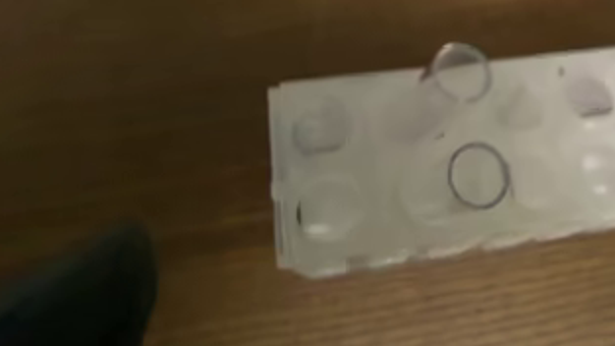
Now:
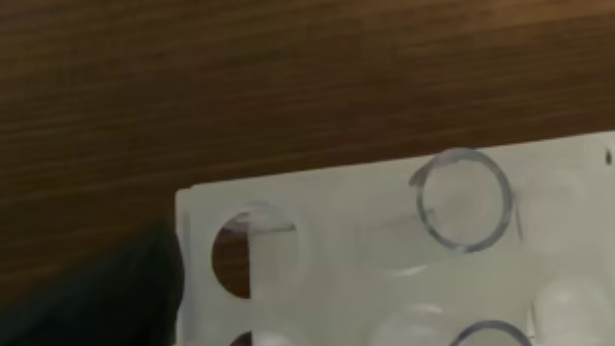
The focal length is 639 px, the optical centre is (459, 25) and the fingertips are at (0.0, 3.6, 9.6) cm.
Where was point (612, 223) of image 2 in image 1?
[562, 111]
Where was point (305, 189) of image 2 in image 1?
[354, 87]
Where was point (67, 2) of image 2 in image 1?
out of view
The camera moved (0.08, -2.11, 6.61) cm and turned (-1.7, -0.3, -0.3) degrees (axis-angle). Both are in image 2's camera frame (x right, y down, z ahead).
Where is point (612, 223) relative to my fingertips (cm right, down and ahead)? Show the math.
Same point in image 1: (562, 111)
Lens distortion: small
Corrected for the turn = (562, 111) rotated by (1.7, 0.3, 0.3) degrees = (565, 92)
Disparity in y = 92 - 223 = -131 px
Pixels from centre = 92 - 25 = 67 px
Depth = (focal length * move down - pixels from centre * move ahead) / disparity = (639 * (-2.11) - 67 * 6.61) / (-131) = (-1348.29 - 442.87) / (-131) = -1791.16 / (-131) = 13.7 cm
Right of the camera = (x - centre x) * depth / focal length = (612 - 459) * 13.7 / 639 = 3.3 cm
Down from the camera = (y - centre y) * depth / focal length = (223 - 25) * 13.7 / 639 = 4.2 cm
From the fingertips = (right, down, depth) - fingertips = (3.3, 4.2, 13.7) - (0.0, 3.6, 9.6) = (3.3, 0.6, 4.1) cm
Is that point where the fingertips would close? no
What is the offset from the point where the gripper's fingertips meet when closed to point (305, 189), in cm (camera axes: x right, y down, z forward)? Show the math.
Same point in image 1: (354, 87)
Lens distortion: small
Corrected for the turn = (354, 87) rotated by (1.7, 0.3, 0.3) degrees = (357, 67)
Disparity in y = 67 - 189 = -122 px
Pixels from centre = 67 - 25 = 42 px
Depth = (focal length * move down - pixels from centre * move ahead) / disparity = (639 * (-2.11) - 42 * 6.61) / (-122) = (-1348.29 - 277.62) / (-122) = -1625.91 / (-122) = 13.3 cm
Right of the camera = (x - centre x) * depth / focal length = (305 - 459) * 13.3 / 639 = -3.2 cm
Down from the camera = (y - centre y) * depth / focal length = (189 - 25) * 13.3 / 639 = 3.4 cm
From the fingertips = (right, down, depth) - fingertips = (-3.2, 3.4, 13.3) - (0.0, 3.6, 9.6) = (-3.2, -0.2, 3.7) cm
Is that point where the fingertips would close? no
